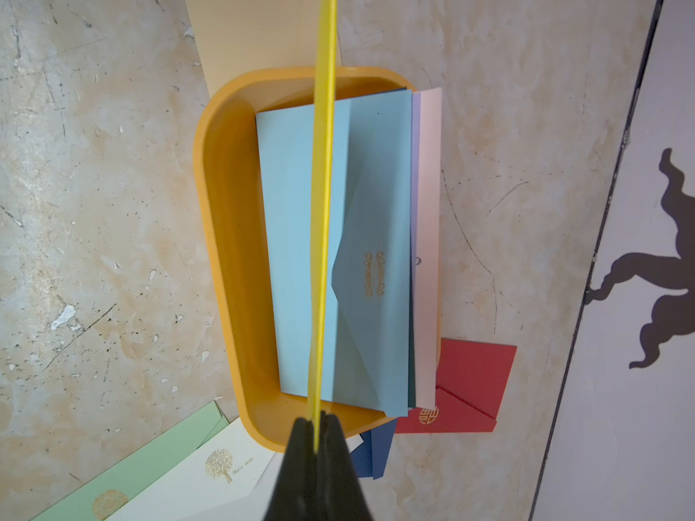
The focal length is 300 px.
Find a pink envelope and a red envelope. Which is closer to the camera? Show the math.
Pink envelope: pixel (427, 188), depth ≈ 20.7 cm
Red envelope: pixel (472, 375), depth ≈ 36.6 cm
Depths: 20.7 < 36.6
Closer to the camera: pink envelope
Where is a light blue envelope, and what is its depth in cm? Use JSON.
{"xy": [293, 234], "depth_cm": 23.2}
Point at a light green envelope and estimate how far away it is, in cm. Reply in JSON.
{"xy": [125, 469], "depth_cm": 26.0}
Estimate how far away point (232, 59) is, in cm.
22.6
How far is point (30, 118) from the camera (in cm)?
19.8
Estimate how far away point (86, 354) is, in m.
0.235
